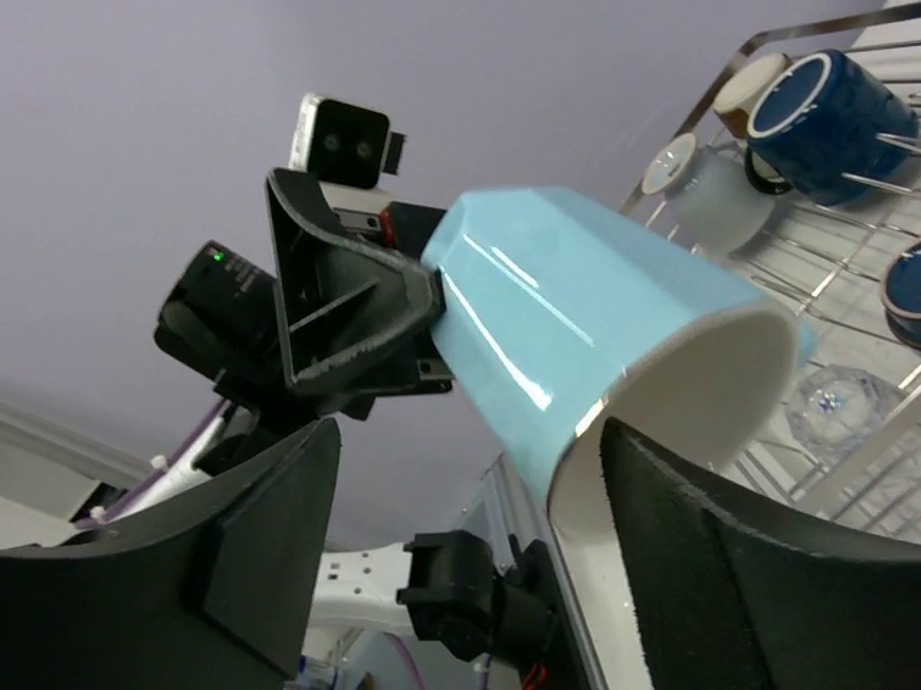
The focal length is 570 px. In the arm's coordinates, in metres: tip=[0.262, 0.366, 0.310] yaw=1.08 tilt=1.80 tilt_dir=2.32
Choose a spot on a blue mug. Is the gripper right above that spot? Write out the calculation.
Blue mug: pixel (580, 319)
Spot straight below the gripper: (487, 434)
Error right in the picture ~ 0.040 m
Error up in the picture ~ -0.003 m
Picture right, in the arm's axes = (cos(yaw), sin(yaw)) = (cos(1.08), sin(1.08)) = (0.471, 0.882)
Picture up, in the arm's axes = (-sin(yaw), cos(yaw)) = (-0.882, 0.471)
Move = error right * picture right + error up * picture up = 0.040 * (0.471, 0.882) + (-0.003) * (-0.882, 0.471) = (0.021, 0.034) m
Target = tip + move = (0.262, 0.366) + (0.021, 0.034) = (0.283, 0.400) m
Distance to move = sqrt(0.021**2 + 0.034**2) = 0.040 m
Lined up (within 0.02 m)? 0.040 >= 0.02, so no
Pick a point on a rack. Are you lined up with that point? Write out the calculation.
Rack: pixel (820, 259)
Spot straight below the gripper: (487, 434)
Error right in the picture ~ 0.118 m
Error up in the picture ~ 0.326 m
Picture right, in the arm's axes = (cos(yaw), sin(yaw)) = (cos(1.08), sin(1.08)) = (0.471, 0.882)
Picture up, in the arm's axes = (-sin(yaw), cos(yaw)) = (-0.882, 0.471)
Move = error right * picture right + error up * picture up = 0.118 * (0.471, 0.882) + 0.326 * (-0.882, 0.471) = (-0.232, 0.258) m
Target = tip + move = (0.262, 0.366) + (-0.232, 0.258) = (0.030, 0.624) m
Distance to move = sqrt((-0.232)**2 + 0.258**2) = 0.347 m
Lined up (within 0.02 m)? 0.347 >= 0.02, so no
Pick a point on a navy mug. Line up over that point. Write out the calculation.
Navy mug: pixel (816, 122)
Spot straight below the gripper: (487, 434)
Error right in the picture ~ 0.180 m
Error up in the picture ~ 0.307 m
Picture right, in the arm's axes = (cos(yaw), sin(yaw)) = (cos(1.08), sin(1.08)) = (0.471, 0.882)
Picture up, in the arm's axes = (-sin(yaw), cos(yaw)) = (-0.882, 0.471)
Move = error right * picture right + error up * picture up = 0.180 * (0.471, 0.882) + 0.307 * (-0.882, 0.471) = (-0.186, 0.303) m
Target = tip + move = (0.262, 0.366) + (-0.186, 0.303) = (0.076, 0.669) m
Distance to move = sqrt((-0.186)**2 + 0.303**2) = 0.356 m
Lined up before the move (within 0.02 m)? 0.356 >= 0.02, so no
